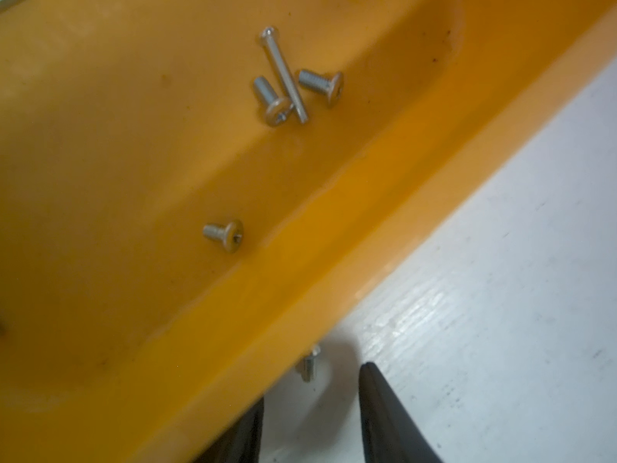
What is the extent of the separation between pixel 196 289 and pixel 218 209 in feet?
0.093

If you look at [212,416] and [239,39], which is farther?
[239,39]

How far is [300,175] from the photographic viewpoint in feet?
0.320

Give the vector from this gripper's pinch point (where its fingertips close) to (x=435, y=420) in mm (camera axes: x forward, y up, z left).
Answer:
(6, -20, -48)

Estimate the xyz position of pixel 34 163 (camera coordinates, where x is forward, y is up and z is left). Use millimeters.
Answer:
(93, 22, 97)

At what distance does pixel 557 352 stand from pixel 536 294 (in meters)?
0.024

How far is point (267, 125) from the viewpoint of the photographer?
0.097 metres

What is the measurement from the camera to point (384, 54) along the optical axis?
3.92 inches

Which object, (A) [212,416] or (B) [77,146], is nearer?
(A) [212,416]

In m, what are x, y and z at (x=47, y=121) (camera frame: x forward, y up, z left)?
(0.094, 0.036, 0.092)

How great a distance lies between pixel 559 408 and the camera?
0.105 meters

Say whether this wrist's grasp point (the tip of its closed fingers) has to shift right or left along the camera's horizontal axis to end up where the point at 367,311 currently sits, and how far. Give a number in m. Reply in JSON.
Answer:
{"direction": "right", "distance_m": 0.020}

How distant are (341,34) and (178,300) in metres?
0.112

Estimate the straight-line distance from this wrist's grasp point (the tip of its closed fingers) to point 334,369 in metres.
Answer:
0.008

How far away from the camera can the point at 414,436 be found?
0.203 feet

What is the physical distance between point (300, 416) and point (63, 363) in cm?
8.4

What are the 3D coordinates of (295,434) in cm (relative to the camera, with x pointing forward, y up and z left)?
(9.9, -7.1, 0.5)

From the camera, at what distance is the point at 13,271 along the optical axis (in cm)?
9.3

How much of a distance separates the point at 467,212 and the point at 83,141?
0.146 metres

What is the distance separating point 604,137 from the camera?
0.350ft

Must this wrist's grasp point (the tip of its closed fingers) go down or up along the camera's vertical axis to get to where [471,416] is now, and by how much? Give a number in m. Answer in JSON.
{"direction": "down", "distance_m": 0.020}

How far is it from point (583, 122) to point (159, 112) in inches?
6.77

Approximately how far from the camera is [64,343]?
0.091m

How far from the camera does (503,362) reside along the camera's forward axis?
0.103 metres
